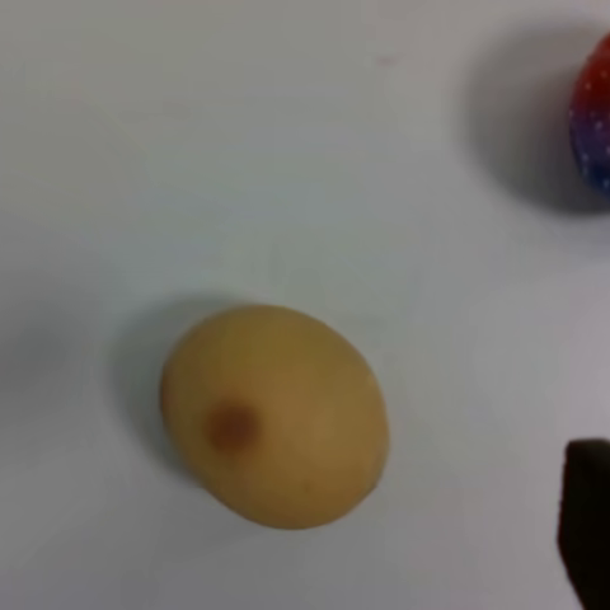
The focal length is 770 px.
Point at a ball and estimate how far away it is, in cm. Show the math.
Position in the image: (272, 412)
Endpoints: (190, 329), (361, 499)
Size in the image = √((361 − 190)² + (499 − 329)²) = 241 px
Actual size ≈ 7.8 cm
Distance = focal length × actual size ÷ size in the image = 770 × 7.8 ÷ 241 = 24.9 cm
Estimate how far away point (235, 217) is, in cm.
29.1
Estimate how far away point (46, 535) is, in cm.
28.4
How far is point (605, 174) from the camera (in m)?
0.251
